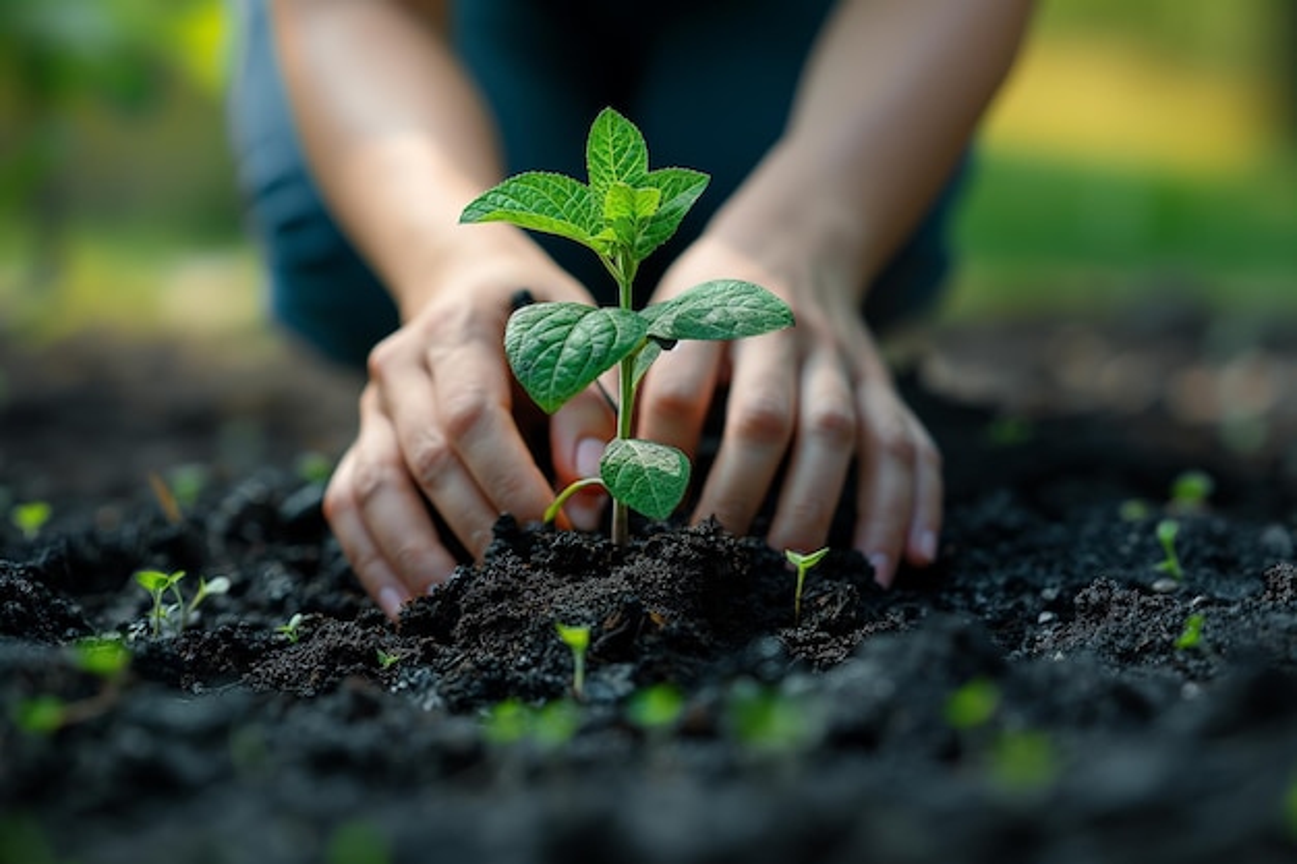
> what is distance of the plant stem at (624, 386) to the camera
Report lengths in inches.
From where the picture was taken, the plant stem at (624, 386) is about 33.1 inches away.
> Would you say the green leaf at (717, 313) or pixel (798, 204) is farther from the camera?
Between the green leaf at (717, 313) and pixel (798, 204), the more distant from the lens is pixel (798, 204).
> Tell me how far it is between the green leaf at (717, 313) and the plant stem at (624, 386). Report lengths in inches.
Straight-line distance, the green leaf at (717, 313) to the plant stem at (624, 386): 2.0 inches.
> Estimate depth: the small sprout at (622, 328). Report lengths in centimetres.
The range from the camera to the small sprout at (622, 328) is 79.4 centimetres.
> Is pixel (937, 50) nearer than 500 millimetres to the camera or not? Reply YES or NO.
NO
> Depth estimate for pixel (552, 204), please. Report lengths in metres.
Relative to the camera, pixel (552, 204) sits at a depth of 0.827 metres.
